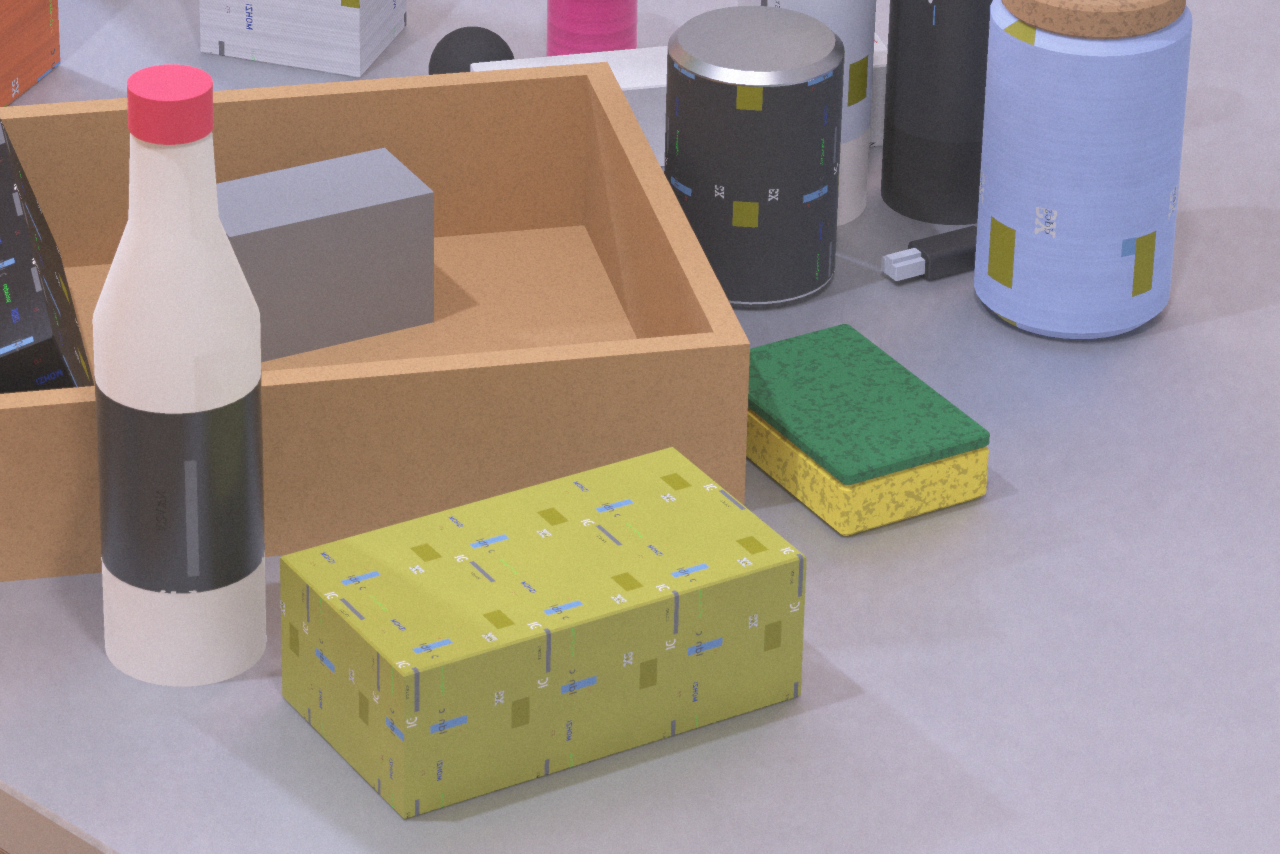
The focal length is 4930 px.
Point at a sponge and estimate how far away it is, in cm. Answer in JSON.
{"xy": [858, 432], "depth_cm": 193.0}
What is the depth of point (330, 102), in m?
2.085
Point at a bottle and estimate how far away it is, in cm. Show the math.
Pixel: (178, 408)
Opposite edges: (169, 64), (186, 686)
Apparent span = sqrt((186 - 169)^2 + (686 - 64)^2) = 622 px
Real span ≈ 23.6 cm
Depth = focal length * real span / apparent span = 4930 * 23.6 / 622 = 187.1 cm
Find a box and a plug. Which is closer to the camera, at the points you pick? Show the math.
Box: at (540, 629), depth ≈ 173.7 cm
Plug: at (934, 256), depth ≈ 210.2 cm
Comparison: 173.7 < 210.2
Closer: box
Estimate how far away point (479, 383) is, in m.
1.879
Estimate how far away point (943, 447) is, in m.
1.922
